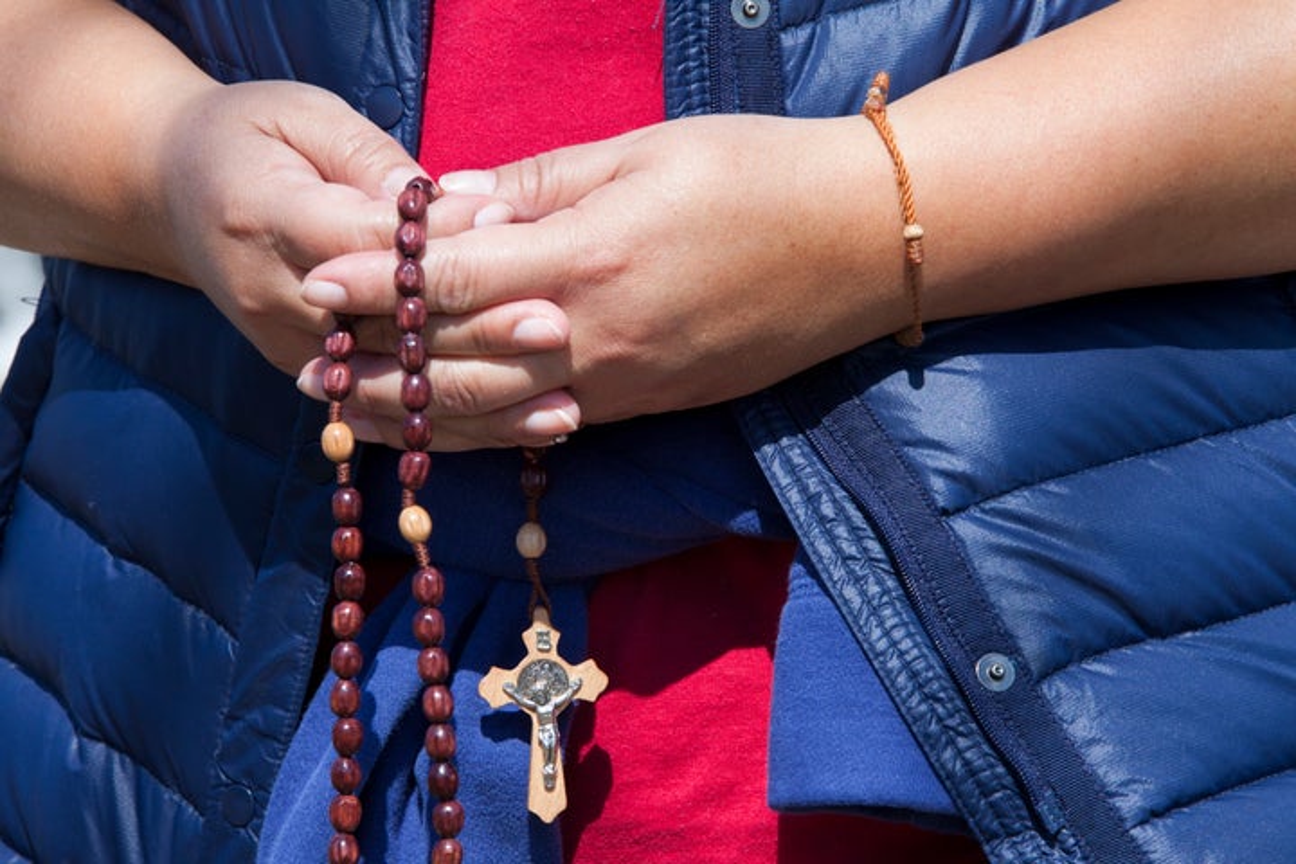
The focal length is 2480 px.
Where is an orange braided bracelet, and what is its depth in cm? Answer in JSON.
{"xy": [908, 206], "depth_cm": 58.4}
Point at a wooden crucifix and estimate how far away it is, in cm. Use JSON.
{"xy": [544, 706], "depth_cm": 58.7}
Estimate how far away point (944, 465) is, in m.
0.588
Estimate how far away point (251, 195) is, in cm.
58.9
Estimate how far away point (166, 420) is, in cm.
66.4
